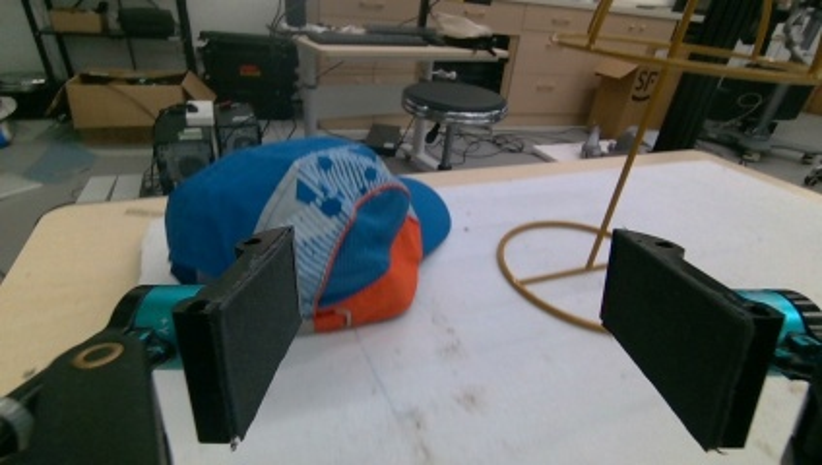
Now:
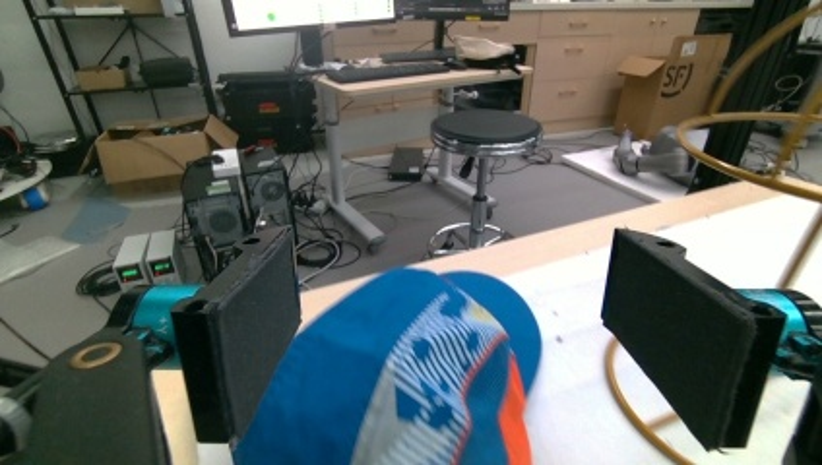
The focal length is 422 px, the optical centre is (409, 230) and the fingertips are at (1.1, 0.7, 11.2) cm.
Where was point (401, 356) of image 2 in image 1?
[306, 161]
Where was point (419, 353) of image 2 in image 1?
[322, 165]
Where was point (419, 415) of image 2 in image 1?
[314, 201]
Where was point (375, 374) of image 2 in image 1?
[284, 170]
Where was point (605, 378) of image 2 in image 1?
[496, 255]
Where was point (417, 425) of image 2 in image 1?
[311, 207]
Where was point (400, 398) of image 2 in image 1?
[300, 187]
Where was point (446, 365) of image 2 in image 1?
[344, 181]
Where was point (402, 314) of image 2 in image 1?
[315, 146]
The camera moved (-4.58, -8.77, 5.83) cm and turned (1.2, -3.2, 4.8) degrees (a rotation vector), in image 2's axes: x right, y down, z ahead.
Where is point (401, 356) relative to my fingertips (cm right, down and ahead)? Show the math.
In image 1: (306, 161)
Lens distortion: small
Without the rotation = (306, 161) rotated by (-1.2, 3.2, -4.8) degrees = (326, 179)
Disparity in y = 179 - 356 = -177 px
Pixels from centre = 179 - 230 = -51 px
Depth = (focal length * move down - pixels from centre * move ahead) / disparity = (422 * (-8.77) - (-51) * 5.83) / (-177) = (-3700.94 - (-297.33)) / (-177) = -3403.61 / (-177) = 19.2 cm
Right of the camera = (x - centre x) * depth / focal length = (401 - 409) * 19.2 / 422 = -0.4 cm
Down from the camera = (y - centre y) * depth / focal length = (356 - 230) * 19.2 / 422 = 5.7 cm
From the fingertips = (right, down, depth) - fingertips = (-0.4, 5.7, 19.2) - (1.1, 0.7, 11.2) = (-1.5, 5.0, 8.0) cm
Would the fingertips close on that exact spot? no
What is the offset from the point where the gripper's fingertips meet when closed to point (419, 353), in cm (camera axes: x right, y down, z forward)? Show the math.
In image 1: (322, 165)
Lens distortion: small
Without the rotation = (322, 165) rotated by (-1.2, 3.2, -4.8) degrees = (342, 181)
Disparity in y = 181 - 353 = -172 px
Pixels from centre = 181 - 230 = -49 px
Depth = (focal length * move down - pixels from centre * move ahead) / disparity = (422 * (-8.77) - (-49) * 5.83) / (-172) = (-3700.94 - (-285.67)) / (-172) = -3415.27 / (-172) = 19.9 cm
Right of the camera = (x - centre x) * depth / focal length = (419 - 409) * 19.9 / 422 = 0.5 cm
Down from the camera = (y - centre y) * depth / focal length = (353 - 230) * 19.9 / 422 = 5.8 cm
From the fingertips = (right, down, depth) - fingertips = (0.5, 5.8, 19.9) - (1.1, 0.7, 11.2) = (-0.6, 5.1, 8.7) cm
Would the fingertips close on that exact spot? no
